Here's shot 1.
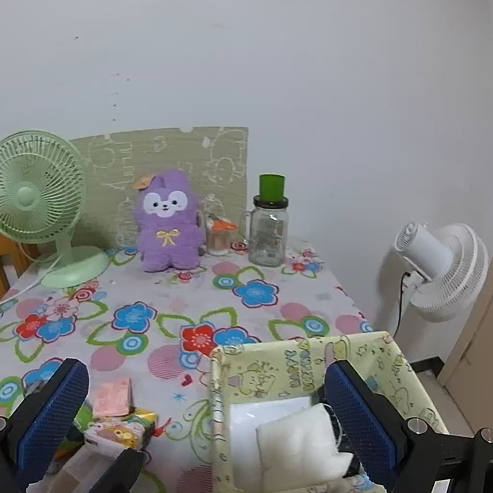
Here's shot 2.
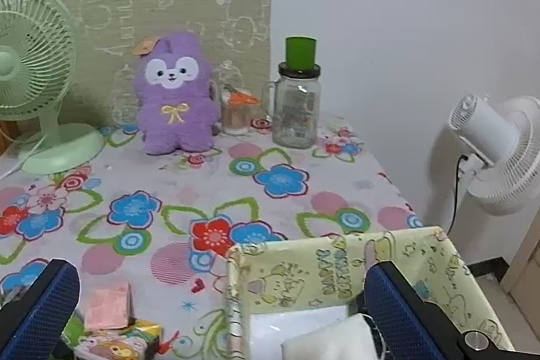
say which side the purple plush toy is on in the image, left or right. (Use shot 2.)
Left

